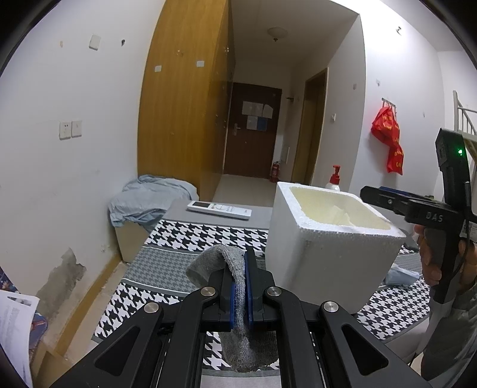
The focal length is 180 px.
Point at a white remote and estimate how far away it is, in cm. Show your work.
Position in the image: (211, 208)
Edge pixels: (188, 204), (250, 215)
Size in pixels = sqrt((250 - 188)^2 + (215 - 204)^2) = 63 px
Physical size ≈ 18.9 cm
Distance = focal length * physical size / size in pixels = 180 * 18.9 / 63 = 54.0 cm
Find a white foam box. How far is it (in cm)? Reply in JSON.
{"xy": [331, 247], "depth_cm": 17.8}
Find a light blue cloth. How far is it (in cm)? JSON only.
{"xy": [146, 197], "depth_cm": 114.5}
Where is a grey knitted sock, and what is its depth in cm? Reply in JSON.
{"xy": [247, 350], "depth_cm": 6.6}
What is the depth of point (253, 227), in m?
0.495
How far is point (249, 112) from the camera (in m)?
3.485
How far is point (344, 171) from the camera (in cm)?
146.5
